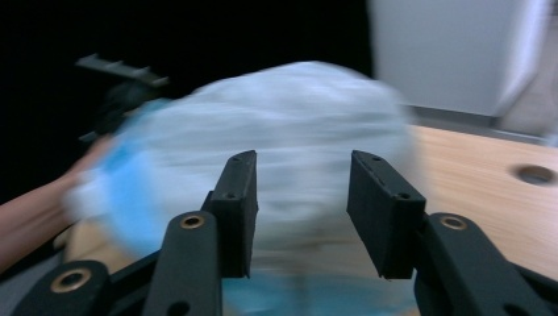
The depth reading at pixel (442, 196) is 1.3 feet.
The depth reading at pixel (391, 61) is 6.0 feet.
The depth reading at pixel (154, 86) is 1.2 feet.
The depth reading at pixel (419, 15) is 5.2 feet.
